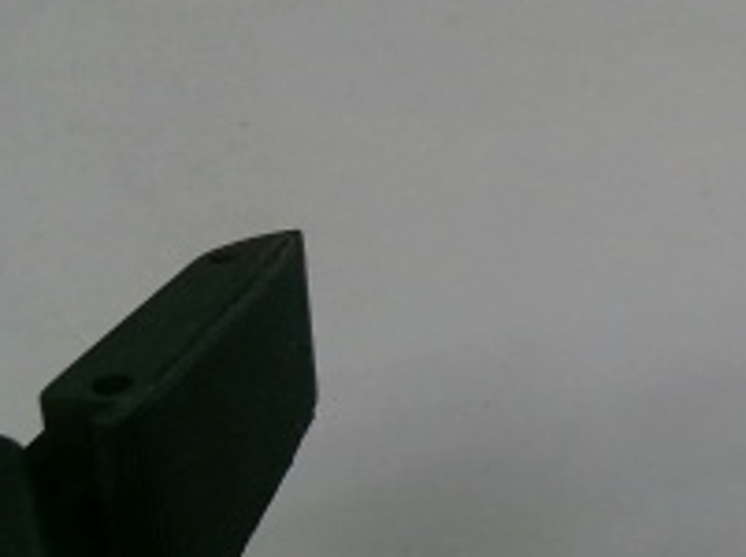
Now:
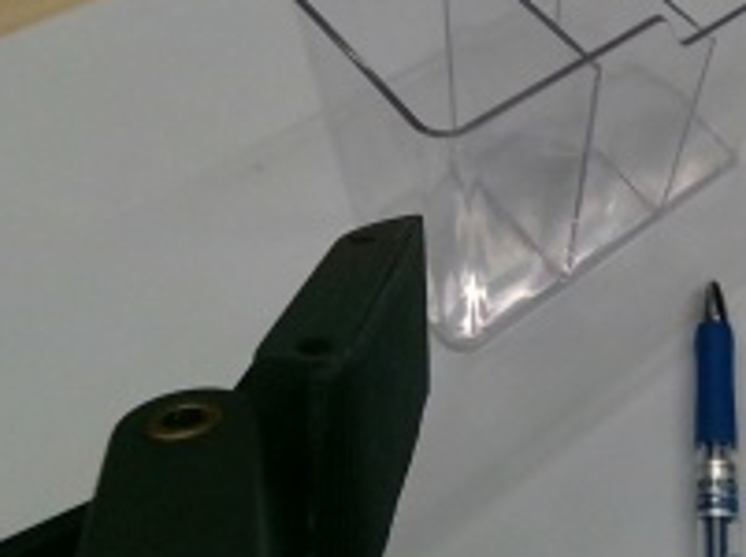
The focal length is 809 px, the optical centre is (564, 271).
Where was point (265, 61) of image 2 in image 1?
out of view
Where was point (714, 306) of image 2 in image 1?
out of view
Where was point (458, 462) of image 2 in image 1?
out of view
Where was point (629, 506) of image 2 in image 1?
out of view
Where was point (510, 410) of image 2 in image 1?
out of view
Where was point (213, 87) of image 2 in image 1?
out of view
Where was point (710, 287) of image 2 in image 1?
out of view
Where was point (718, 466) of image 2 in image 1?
out of view
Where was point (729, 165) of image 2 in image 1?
out of view
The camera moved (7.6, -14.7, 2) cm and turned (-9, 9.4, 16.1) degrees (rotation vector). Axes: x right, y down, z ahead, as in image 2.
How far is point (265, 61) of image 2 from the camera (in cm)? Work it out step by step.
In image 1: out of view, so can't triangulate
Depth ≈ 29.7 cm
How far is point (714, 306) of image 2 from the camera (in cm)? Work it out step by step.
In image 1: out of view, so can't triangulate
Depth ≈ 24.8 cm
